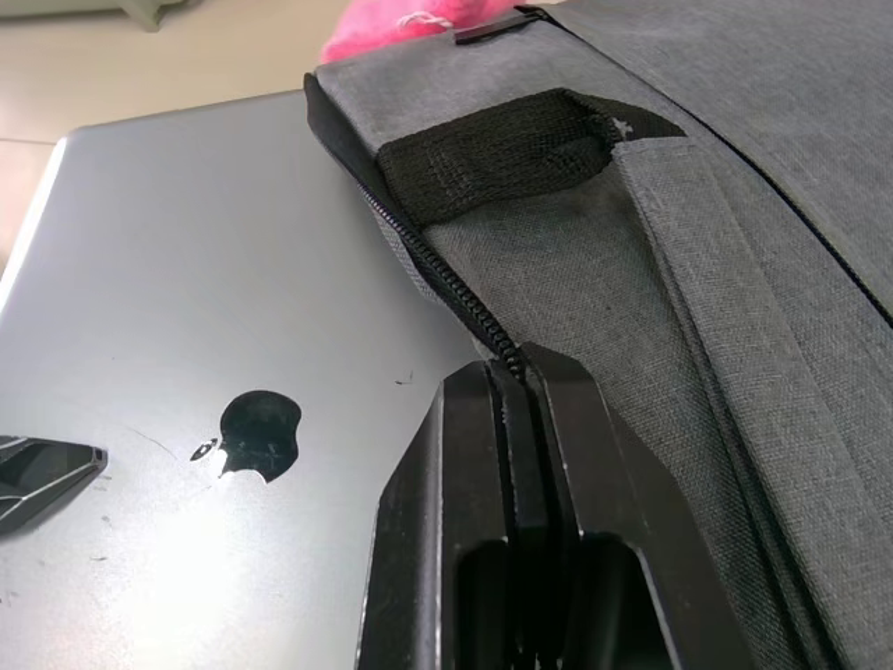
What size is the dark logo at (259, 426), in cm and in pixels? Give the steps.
Physical size ~ 2.2 cm
Edges: (256, 471), (262, 390)
Size in pixels = sqrt((262 - 256)**2 + (471 - 390)**2) = 81 px
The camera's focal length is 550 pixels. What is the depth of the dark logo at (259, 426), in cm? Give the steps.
Depth = focal length * physical size / size in pixels = 550 * 2.2 / 81 = 14.9 cm
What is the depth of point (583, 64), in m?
0.161
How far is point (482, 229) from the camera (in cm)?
12.2
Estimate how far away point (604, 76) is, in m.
0.156
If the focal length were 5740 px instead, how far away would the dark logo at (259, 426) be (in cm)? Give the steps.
Depth = focal length * physical size / size in pixels = 5740 * 2.2 / 81 = 155.9 cm
